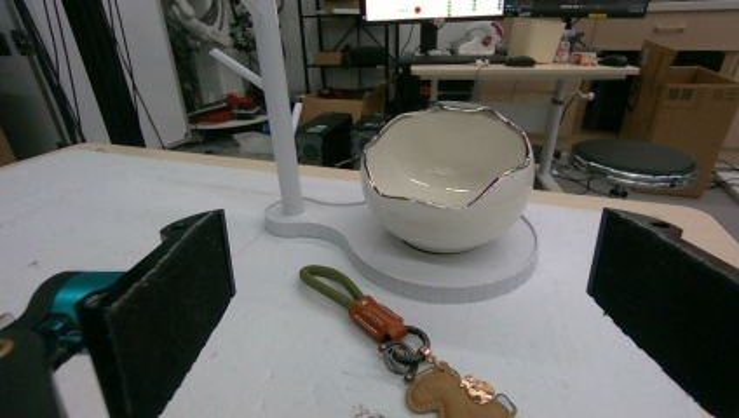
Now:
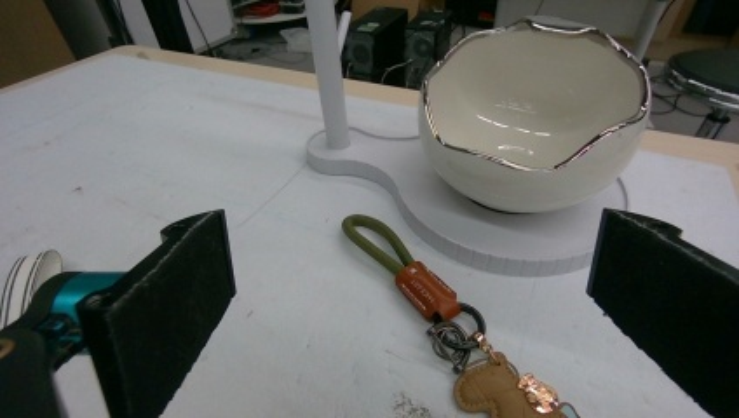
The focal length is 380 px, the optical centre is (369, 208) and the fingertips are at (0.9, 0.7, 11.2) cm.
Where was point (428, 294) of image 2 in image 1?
[378, 319]
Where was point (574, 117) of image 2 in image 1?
[483, 176]
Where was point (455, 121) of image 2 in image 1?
[393, 183]
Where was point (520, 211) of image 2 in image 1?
[450, 250]
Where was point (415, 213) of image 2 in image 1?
[364, 258]
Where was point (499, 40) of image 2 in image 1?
[421, 120]
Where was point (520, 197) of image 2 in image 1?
[448, 235]
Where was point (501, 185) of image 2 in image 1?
[431, 226]
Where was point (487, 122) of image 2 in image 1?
[418, 184]
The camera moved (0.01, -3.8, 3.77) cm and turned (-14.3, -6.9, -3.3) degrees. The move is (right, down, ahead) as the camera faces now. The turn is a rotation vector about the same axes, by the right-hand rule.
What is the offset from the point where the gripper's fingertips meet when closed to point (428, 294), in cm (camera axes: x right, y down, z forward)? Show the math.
Match in image 1: (378, 319)
Lens distortion: small
With the camera's turn undone = (378, 319) rotated by (14.3, 6.9, 3.3) degrees = (420, 223)
Disparity in y = 223 - 294 = -71 px
Pixels from centre = 223 - 208 = 15 px
Depth = (focal length × move down - pixels from centre × move ahead) / disparity = (380 × (-3.8) - 15 × 3.77) / (-71) = (-1444 - 56.55) / (-71) = -1500.55 / (-71) = 21.1 cm
Right of the camera = (x - centre x) × depth / focal length = (428 - 369) × 21.1 / 380 = 3.3 cm
Down from the camera = (y - centre y) × depth / focal length = (294 - 208) × 21.1 / 380 = 4.8 cm
From the fingertips = (right, down, depth) - fingertips = (3.3, 4.8, 21.1) - (0.9, 0.7, 11.2) = (2.4, 4.1, 9.9) cm
Between the fingers? no
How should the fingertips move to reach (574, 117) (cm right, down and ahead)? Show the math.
Match in image 1: (483, 176)
Lens distortion: small
With the camera's turn undone = (483, 176) rotated by (14.3, 6.9, 3.3) degrees = (548, 81)
Disparity in y = 81 - 117 = -36 px
Pixels from centre = 81 - 208 = -127 px
Depth = (focal length × move down - pixels from centre × move ahead) / disparity = (380 × (-3.8) - (-127) × 3.77) / (-36) = (-1444 - (-478.79)) / (-36) = -965.21 / (-36) = 26.8 cm
Right of the camera = (x - centre x) × depth / focal length = (574 - 369) × 26.8 / 380 = 14.5 cm
Down from the camera = (y - centre y) × depth / focal length = (117 - 208) × 26.8 / 380 = -6.4 cm
From the fingertips = (right, down, depth) - fingertips = (14.5, -6.4, 26.8) - (0.9, 0.7, 11.2) = (13.6, -7.1, 15.6) cm
Between the fingers? no
